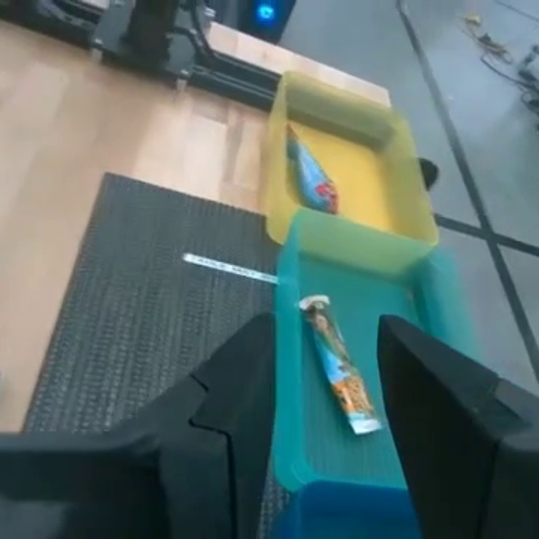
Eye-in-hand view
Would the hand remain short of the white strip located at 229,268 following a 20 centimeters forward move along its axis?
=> Yes
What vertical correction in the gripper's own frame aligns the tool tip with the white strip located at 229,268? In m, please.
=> 0.115 meters down
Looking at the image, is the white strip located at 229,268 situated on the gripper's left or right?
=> Left
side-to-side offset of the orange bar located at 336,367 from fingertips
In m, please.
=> 0.038 meters right
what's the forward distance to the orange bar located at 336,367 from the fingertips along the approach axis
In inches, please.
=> 11.1 inches
